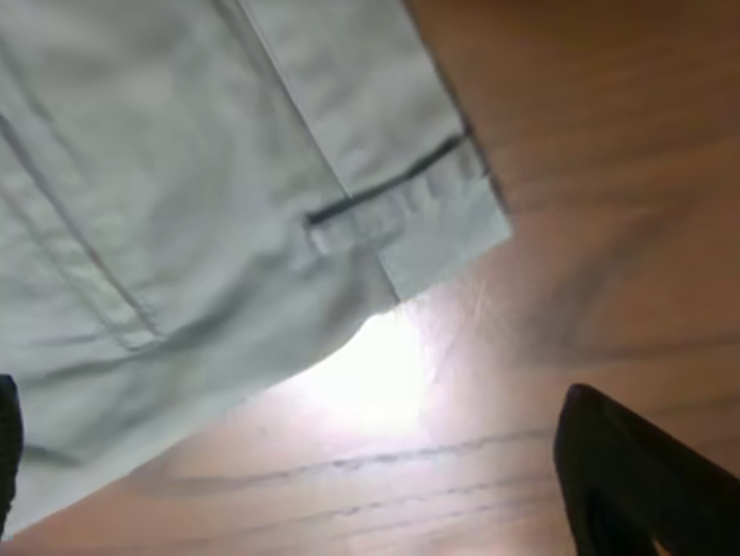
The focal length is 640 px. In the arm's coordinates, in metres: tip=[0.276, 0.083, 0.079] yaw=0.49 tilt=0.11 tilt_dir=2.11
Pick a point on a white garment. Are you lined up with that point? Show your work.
White garment: at (75, 161)
Spot straight below the gripper: (293, 223)
Gap right in the picture ~ -0.061 m
Gap up in the picture ~ 0.018 m
Picture right, in the arm's axes = (cos(yaw), sin(yaw)) = (cos(0.49), sin(0.49)) = (0.882, 0.471)
Picture up, in the arm's axes = (-sin(yaw), cos(yaw)) = (-0.471, 0.882)
Move = gap right * picture right + gap up * picture up = -0.061 * (0.882, 0.471) + 0.018 * (-0.471, 0.882) = (-0.062, -0.013) m
New position = tip + move = (0.276, 0.083) + (-0.062, -0.013) = (0.214, 0.070) m
Length of the move = sqrt((-0.062)**2 + (-0.013)**2) = 0.063 m
Lined up (within 0.02 m)? 0.063 >= 0.02, so no
